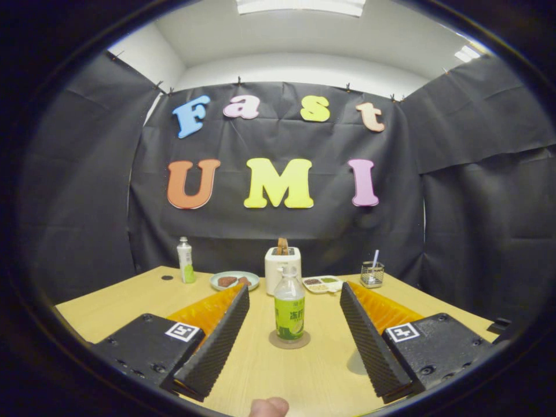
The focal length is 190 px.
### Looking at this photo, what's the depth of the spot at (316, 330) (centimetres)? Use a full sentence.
Relative to the camera, the spot at (316, 330) sits at a depth of 34.7 centimetres.

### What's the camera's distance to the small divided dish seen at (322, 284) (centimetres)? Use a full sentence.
In this image, the depth of the small divided dish seen at (322, 284) is roughly 63.5 centimetres.

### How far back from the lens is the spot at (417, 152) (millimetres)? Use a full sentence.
The spot at (417, 152) lies at roughly 883 millimetres from the camera.

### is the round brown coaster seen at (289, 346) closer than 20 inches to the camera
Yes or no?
Yes.

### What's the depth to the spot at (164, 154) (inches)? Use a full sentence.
The depth of the spot at (164, 154) is 35.0 inches.

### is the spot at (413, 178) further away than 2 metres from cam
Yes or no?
No.

